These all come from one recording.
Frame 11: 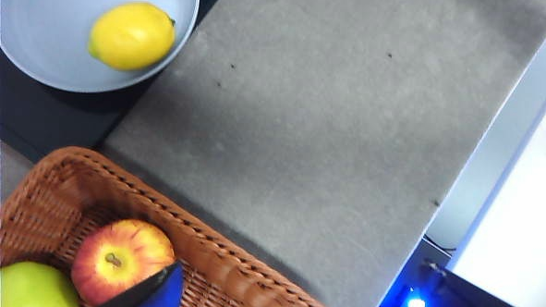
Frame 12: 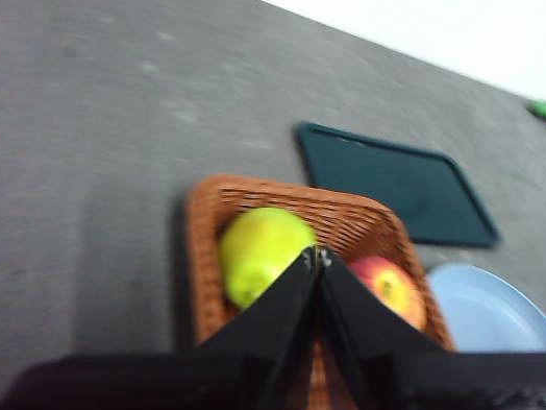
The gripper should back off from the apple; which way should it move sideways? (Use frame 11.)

right

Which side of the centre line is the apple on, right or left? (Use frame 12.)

right

